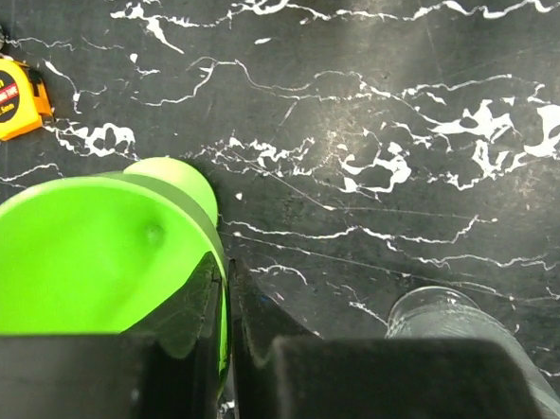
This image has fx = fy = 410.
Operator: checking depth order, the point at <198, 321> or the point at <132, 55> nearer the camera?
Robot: point at <198, 321>
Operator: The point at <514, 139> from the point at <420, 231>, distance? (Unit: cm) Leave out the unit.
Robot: 7.2
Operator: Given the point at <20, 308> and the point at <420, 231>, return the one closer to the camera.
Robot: point at <20, 308>
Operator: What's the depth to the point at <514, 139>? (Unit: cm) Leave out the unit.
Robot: 24.5
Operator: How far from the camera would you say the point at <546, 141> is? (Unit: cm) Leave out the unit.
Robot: 24.2
